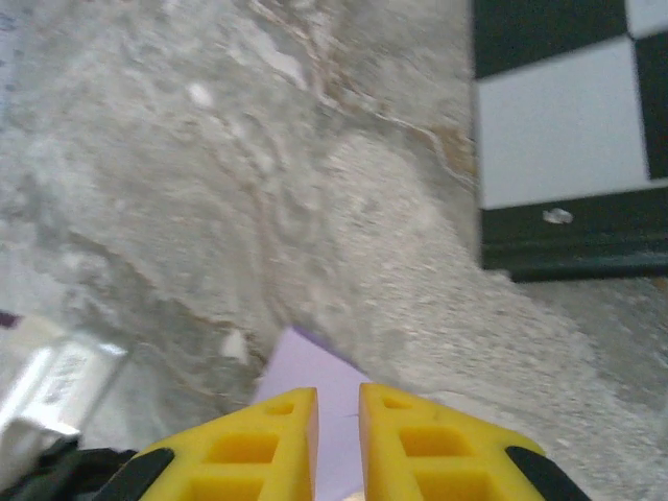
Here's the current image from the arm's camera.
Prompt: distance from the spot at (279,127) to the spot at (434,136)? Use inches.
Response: The distance is about 3.8 inches.

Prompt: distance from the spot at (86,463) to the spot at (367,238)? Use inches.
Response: The distance is about 6.5 inches.

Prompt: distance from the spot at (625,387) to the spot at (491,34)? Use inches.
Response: The distance is about 4.7 inches.

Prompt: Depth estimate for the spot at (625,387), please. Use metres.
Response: The spot at (625,387) sits about 0.126 metres away.

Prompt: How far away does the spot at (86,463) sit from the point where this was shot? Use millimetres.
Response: It's roughly 184 millimetres from the lens.

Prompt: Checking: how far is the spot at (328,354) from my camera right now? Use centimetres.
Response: Around 19.1 centimetres.

